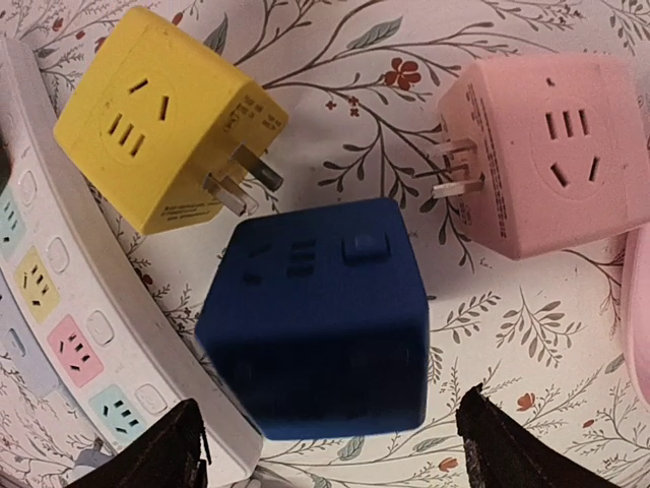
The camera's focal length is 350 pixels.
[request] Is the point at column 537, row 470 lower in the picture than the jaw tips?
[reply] yes
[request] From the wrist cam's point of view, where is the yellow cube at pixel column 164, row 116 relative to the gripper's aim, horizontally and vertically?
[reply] 4.9 cm to the left; 8.2 cm up
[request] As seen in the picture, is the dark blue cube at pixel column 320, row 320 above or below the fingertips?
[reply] above
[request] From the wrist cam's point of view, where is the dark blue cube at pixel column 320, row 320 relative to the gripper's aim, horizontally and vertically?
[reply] 0.3 cm to the left; 3.7 cm up
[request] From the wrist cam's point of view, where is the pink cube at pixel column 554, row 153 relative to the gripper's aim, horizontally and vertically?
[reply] 6.2 cm to the right; 7.5 cm up
